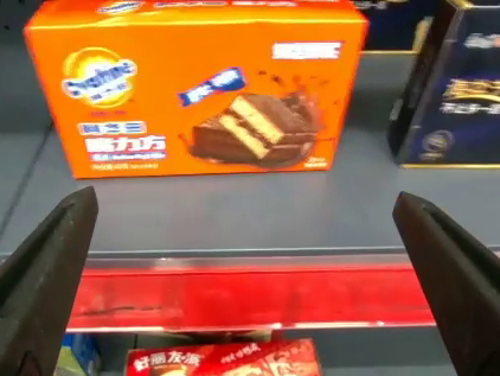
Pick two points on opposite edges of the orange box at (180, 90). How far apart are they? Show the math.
Actual size ≈ 17.2 cm
Edges: (43, 90), (350, 90)
Size in the image = 350 − 43 = 307 px
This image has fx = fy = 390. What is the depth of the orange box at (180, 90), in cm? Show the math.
Depth = focal length × actual size / size in the image = 390 × 17.2 / 307 = 21.9 cm
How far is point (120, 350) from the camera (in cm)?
58.6
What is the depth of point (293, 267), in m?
0.217
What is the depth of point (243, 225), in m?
0.233
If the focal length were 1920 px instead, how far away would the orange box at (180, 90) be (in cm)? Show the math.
Depth = focal length × actual size / size in the image = 1920 × 17.2 / 307 = 107.6 cm
